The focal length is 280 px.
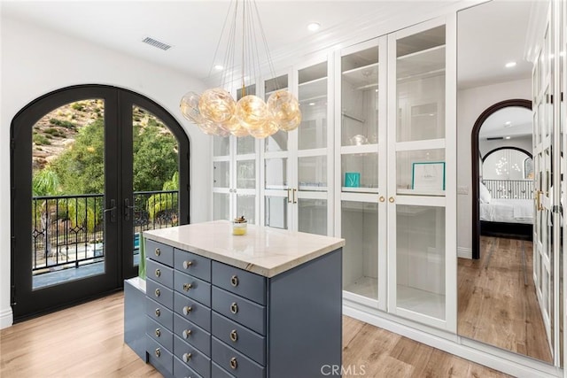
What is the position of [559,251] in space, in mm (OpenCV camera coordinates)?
(1675, 382, 1716)

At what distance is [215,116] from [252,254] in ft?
2.84

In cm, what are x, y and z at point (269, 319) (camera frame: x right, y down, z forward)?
(-6, 59, 129)

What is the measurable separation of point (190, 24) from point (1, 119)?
1.90 m

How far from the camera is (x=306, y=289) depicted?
4.89 feet

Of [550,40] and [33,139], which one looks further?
[33,139]

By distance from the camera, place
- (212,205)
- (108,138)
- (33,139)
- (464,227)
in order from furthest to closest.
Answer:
(212,205)
(108,138)
(33,139)
(464,227)

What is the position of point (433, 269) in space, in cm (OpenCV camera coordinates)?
(129, 69, 242)

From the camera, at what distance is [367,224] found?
2.80 meters

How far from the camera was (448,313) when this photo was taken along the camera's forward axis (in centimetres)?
224

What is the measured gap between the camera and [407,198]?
2447 millimetres

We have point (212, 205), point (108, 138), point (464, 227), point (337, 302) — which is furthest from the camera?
point (212, 205)

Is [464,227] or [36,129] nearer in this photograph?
[464,227]

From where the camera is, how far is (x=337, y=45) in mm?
2830

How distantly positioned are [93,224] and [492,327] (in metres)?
3.99

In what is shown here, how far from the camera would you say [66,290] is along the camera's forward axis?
9.84ft

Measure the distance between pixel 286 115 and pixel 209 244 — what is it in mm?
962

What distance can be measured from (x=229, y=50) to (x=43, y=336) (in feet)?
10.9

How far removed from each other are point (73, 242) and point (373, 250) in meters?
3.29

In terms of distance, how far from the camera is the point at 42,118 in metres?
2.85

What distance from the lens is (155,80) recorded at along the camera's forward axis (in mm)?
3664

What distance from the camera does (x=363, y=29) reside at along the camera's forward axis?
2621 millimetres

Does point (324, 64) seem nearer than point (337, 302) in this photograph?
No
